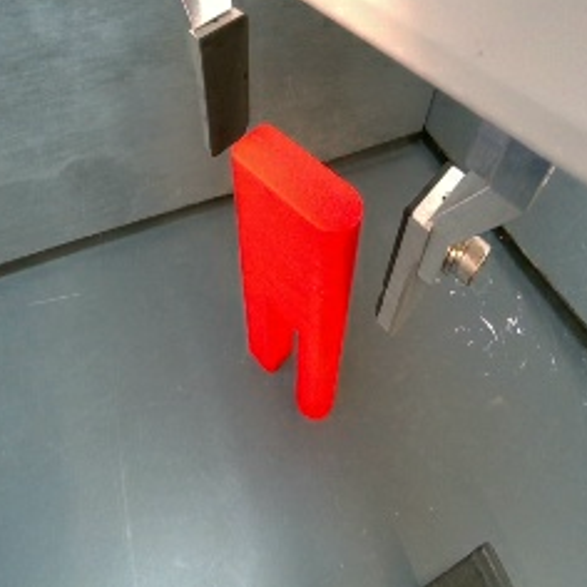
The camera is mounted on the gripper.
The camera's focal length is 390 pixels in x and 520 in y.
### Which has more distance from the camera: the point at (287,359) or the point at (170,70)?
the point at (170,70)

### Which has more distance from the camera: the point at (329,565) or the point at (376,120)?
the point at (376,120)

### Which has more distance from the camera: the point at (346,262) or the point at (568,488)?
the point at (568,488)

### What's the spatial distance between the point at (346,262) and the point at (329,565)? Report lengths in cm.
10.3 cm

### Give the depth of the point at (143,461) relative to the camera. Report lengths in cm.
18.7 cm

